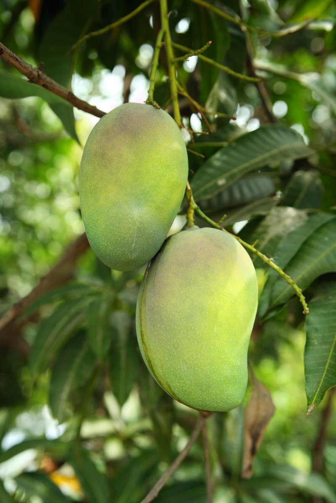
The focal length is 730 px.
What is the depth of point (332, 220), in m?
0.601
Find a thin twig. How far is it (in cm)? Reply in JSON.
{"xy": [255, 252], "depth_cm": 51.8}
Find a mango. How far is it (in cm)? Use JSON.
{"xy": [198, 318], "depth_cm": 45.7}
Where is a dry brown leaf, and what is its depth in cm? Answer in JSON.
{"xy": [255, 423], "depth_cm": 59.2}
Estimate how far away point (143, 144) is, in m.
0.478
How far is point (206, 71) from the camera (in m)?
0.691
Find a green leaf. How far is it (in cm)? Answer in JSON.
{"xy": [62, 56], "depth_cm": 72.7}
